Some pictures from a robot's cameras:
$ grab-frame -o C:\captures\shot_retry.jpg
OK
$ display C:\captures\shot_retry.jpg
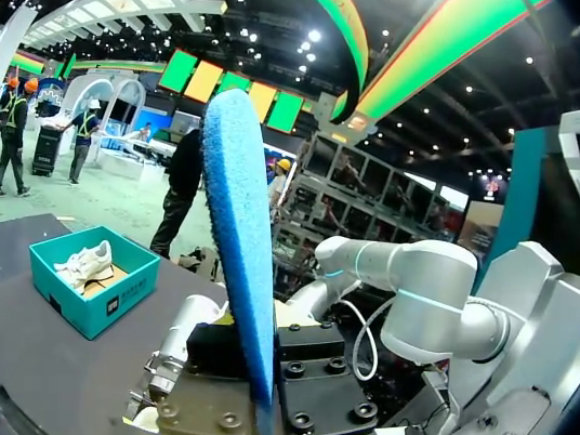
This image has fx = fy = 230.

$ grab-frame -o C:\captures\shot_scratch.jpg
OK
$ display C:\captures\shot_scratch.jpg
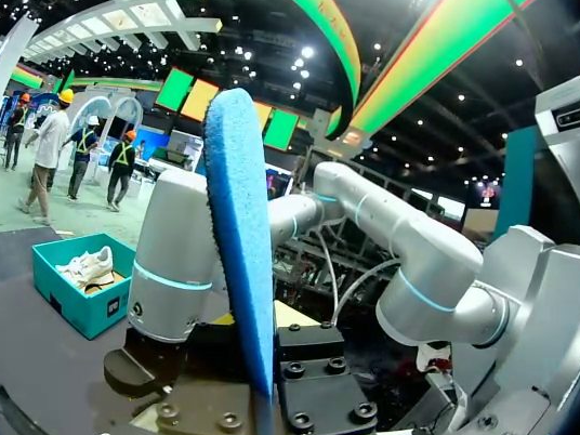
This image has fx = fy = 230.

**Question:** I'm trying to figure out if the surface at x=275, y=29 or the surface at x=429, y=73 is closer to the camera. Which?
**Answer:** surface at x=429, y=73

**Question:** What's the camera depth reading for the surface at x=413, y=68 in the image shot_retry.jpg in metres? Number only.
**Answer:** 2.96

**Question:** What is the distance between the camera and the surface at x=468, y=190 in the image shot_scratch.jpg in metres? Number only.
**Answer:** 5.22

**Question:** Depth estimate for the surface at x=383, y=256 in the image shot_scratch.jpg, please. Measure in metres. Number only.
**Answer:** 2.37

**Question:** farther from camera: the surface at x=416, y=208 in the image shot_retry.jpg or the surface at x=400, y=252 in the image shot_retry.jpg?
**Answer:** surface at x=416, y=208 in the image shot_retry.jpg

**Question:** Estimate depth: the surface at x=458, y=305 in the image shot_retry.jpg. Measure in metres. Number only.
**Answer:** 0.24

